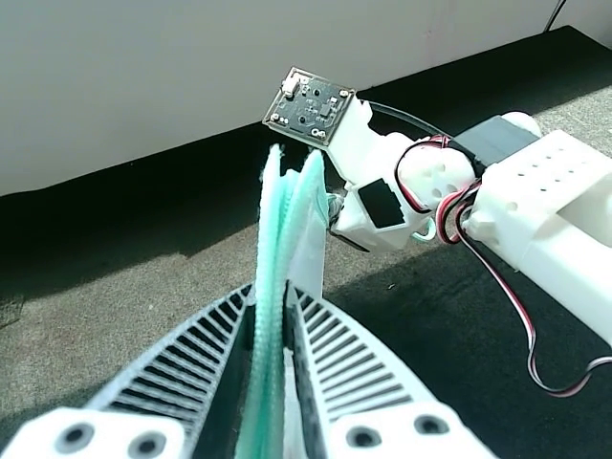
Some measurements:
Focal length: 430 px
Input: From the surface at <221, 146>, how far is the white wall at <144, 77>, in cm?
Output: Somewhere around 13.0 cm.
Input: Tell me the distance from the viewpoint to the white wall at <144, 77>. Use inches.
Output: The depth is 16.6 in.
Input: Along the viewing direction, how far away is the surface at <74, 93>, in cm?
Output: It's 40.2 cm away.
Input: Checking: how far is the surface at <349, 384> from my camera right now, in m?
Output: Its depth is about 0.089 m.
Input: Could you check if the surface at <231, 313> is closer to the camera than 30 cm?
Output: Yep
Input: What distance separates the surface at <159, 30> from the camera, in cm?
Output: Close to 39.4 cm.
